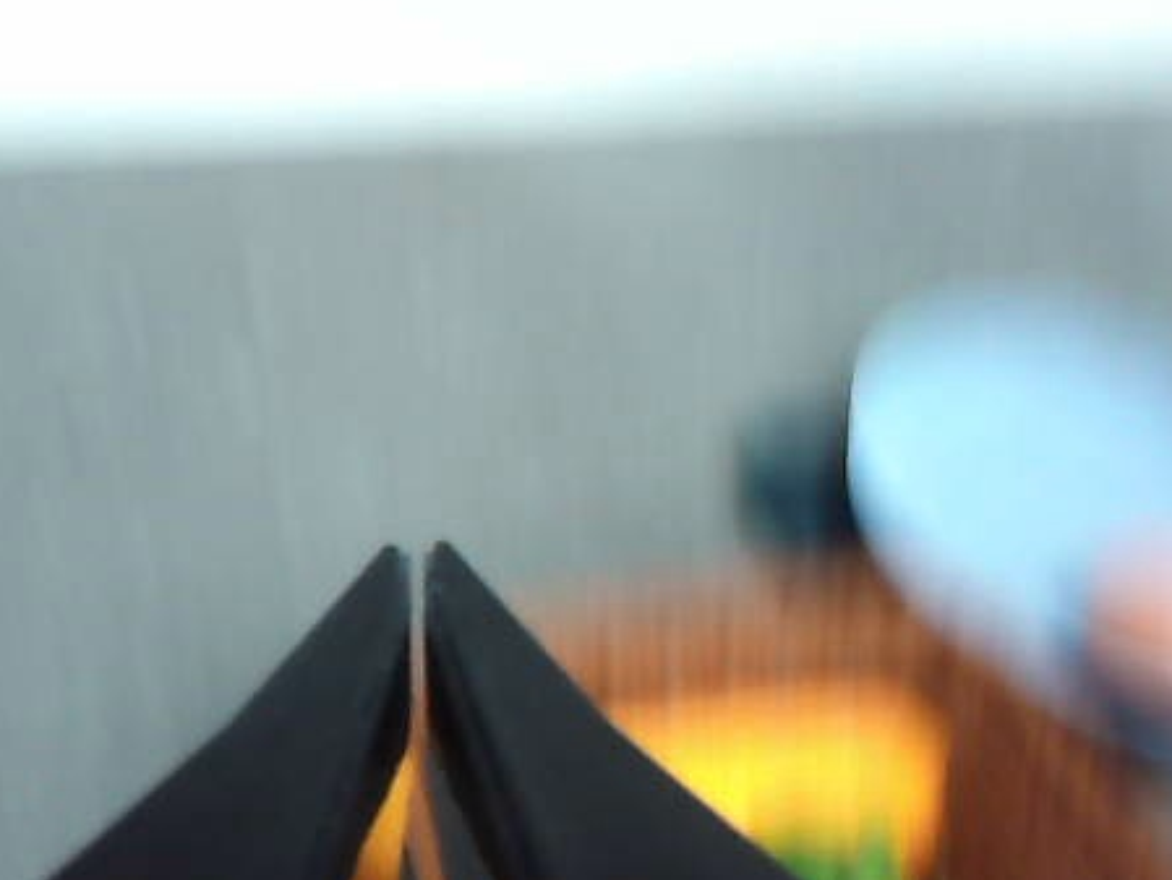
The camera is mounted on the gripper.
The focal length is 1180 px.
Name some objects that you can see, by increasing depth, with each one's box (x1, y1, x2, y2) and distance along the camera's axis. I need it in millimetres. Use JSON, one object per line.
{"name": "yellow object", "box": [606, 682, 950, 877], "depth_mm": 334}
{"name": "black object", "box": [736, 397, 859, 551], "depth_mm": 515}

